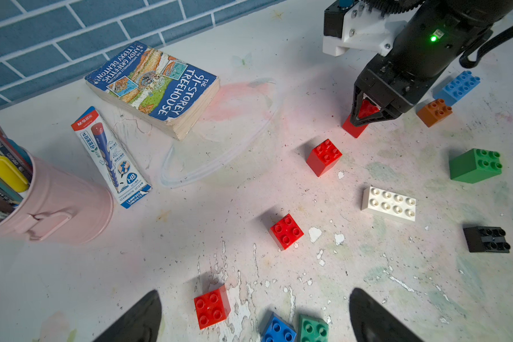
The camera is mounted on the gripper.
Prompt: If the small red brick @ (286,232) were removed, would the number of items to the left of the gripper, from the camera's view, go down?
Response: no

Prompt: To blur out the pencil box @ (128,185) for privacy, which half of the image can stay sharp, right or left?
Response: right

